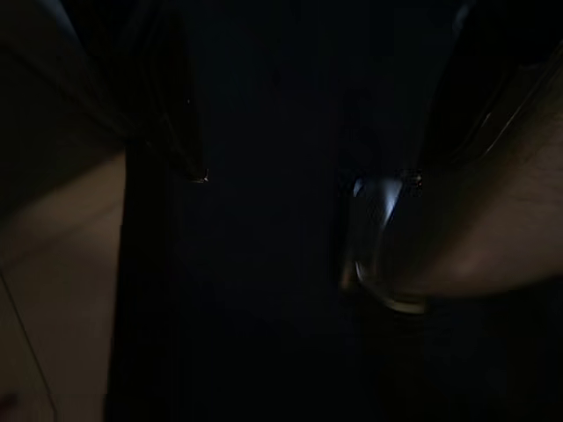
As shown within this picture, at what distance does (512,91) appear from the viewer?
69 millimetres

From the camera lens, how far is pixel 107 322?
2.112 feet

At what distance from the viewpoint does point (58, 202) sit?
2.566ft

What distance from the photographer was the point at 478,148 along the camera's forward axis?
0.283ft

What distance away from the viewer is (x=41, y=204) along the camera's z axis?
79.2 centimetres

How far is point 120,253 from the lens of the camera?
2.199 ft

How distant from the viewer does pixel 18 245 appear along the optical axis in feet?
2.549

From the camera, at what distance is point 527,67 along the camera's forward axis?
0.071 metres

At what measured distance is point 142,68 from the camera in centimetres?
7.1
